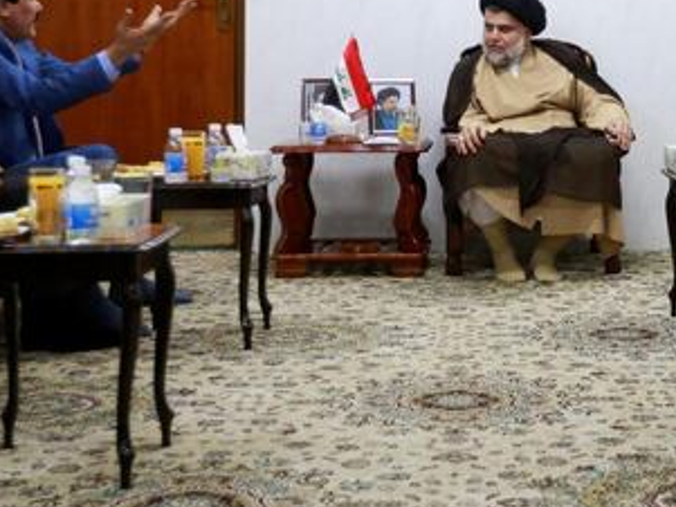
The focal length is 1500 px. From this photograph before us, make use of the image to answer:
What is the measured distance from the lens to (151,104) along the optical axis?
726 centimetres

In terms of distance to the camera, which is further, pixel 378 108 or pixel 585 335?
pixel 378 108

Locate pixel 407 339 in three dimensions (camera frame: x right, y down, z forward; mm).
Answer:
(232, 286, 5000)

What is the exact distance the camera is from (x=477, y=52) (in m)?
6.68

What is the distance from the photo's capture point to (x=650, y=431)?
12.1ft

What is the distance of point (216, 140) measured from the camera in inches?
197

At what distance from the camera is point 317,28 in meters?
7.12

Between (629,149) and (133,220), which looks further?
(629,149)

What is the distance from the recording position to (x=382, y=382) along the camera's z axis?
433cm

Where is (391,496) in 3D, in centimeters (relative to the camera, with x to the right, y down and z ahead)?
(12, 51, 321)

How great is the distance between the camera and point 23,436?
3.80m

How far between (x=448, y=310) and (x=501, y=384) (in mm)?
1333

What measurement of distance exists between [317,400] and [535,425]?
0.65 meters

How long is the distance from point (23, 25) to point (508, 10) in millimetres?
2199

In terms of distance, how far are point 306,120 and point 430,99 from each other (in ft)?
2.03

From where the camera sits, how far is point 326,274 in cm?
653

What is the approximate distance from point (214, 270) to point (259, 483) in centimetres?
326

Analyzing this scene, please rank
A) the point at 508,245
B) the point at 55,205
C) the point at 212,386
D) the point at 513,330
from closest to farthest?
1. the point at 55,205
2. the point at 212,386
3. the point at 513,330
4. the point at 508,245

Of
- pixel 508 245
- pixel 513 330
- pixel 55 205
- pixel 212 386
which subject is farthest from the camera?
pixel 508 245

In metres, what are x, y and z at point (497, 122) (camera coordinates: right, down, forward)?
(0.69, -0.57, 6.50)

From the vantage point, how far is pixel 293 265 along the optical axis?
256 inches

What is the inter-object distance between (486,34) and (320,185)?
45.9 inches

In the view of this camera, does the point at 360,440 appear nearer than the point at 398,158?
Yes
